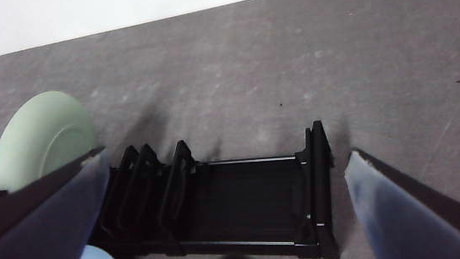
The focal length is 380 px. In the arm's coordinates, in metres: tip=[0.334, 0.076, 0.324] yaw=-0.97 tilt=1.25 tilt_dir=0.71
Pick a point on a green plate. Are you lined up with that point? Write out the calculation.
Green plate: at (50, 130)
Spot straight below the gripper: below the picture
Offset right in the picture ≈ -0.258 m
Offset up in the picture ≈ 0.209 m
Picture right, in the arm's axes = (cos(yaw), sin(yaw)) = (cos(-0.97), sin(-0.97)) = (0.565, -0.825)
Picture up, in the arm's axes = (-sin(yaw), cos(yaw)) = (0.825, 0.565)
Move = offset right × picture right + offset up × picture up = -0.258 × (0.565, -0.825) + 0.209 × (0.825, 0.565) = (0.027, 0.331) m
Goal = tip + move = (0.334, 0.076) + (0.027, 0.331) = (0.361, 0.407) m
Length of the move = √(0.027² + 0.331²) = 0.332 m
Lined up (within 0.02 m)? 0.332 ≥ 0.02, so no
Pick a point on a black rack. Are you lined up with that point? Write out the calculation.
Black rack: at (251, 206)
Spot straight below the gripper: below the picture
Offset right in the picture ≈ -0.064 m
Offset up in the picture ≈ 0.165 m
Picture right, in the arm's axes = (cos(yaw), sin(yaw)) = (cos(-0.97), sin(-0.97)) = (0.565, -0.825)
Picture up, in the arm's axes = (-sin(yaw), cos(yaw)) = (0.825, 0.565)
Move = offset right × picture right + offset up × picture up = -0.064 × (0.565, -0.825) + 0.165 × (0.825, 0.565) = (0.100, 0.146) m
Goal = tip + move = (0.334, 0.076) + (0.100, 0.146) = (0.434, 0.222) m
Length of the move = √(0.100² + 0.146²) = 0.177 m
Lined up (within 0.02 m)? 0.177 ≥ 0.02, so no
